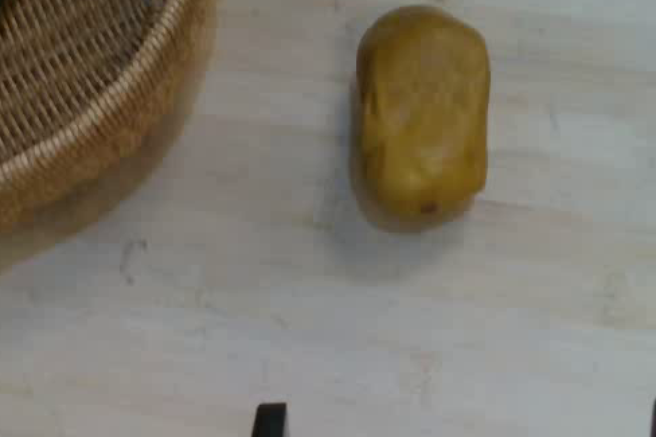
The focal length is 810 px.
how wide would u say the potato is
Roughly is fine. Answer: About 53 millimeters
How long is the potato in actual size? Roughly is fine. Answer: About 92 millimeters
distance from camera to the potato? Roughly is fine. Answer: About 330 millimeters
